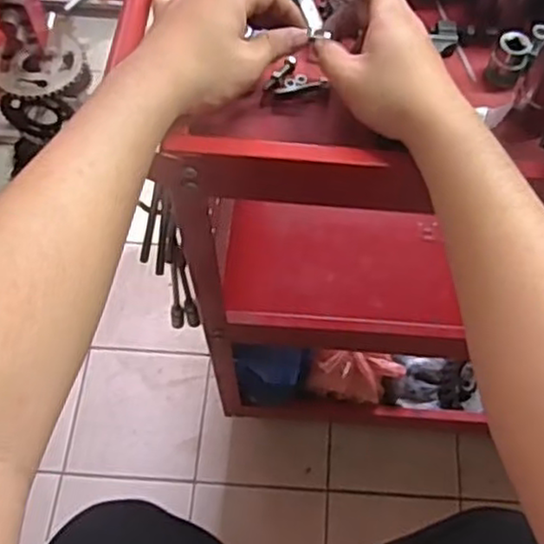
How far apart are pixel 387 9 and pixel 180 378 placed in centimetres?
81.3

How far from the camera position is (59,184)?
0.37m

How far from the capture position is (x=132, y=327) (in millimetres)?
1194

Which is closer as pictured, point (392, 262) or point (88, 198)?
point (88, 198)

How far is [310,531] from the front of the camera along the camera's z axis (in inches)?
41.41

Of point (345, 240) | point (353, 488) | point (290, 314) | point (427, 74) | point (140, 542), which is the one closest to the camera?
point (427, 74)

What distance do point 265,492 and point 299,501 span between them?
53mm

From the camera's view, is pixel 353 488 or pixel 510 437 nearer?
pixel 510 437

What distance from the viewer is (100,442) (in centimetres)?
111.3

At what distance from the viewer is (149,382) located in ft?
3.78

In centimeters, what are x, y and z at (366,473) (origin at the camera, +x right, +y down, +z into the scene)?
(14.8, 31.0, 107.8)

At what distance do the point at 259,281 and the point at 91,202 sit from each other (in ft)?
1.42

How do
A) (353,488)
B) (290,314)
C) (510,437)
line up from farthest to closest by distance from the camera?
(353,488) → (290,314) → (510,437)

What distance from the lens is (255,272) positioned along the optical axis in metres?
0.79

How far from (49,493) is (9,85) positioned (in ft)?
2.40

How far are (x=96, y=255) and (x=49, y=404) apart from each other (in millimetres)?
77

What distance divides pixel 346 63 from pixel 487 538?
0.36m

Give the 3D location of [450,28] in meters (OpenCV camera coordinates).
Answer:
(0.156, -0.214, 0.591)

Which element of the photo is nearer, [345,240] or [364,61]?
[364,61]

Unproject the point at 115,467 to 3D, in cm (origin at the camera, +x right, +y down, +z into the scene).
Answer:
(-23.9, 30.0, 109.7)

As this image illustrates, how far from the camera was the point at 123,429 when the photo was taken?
3.684ft

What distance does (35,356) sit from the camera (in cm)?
32.1

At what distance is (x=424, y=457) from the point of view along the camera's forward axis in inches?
41.80
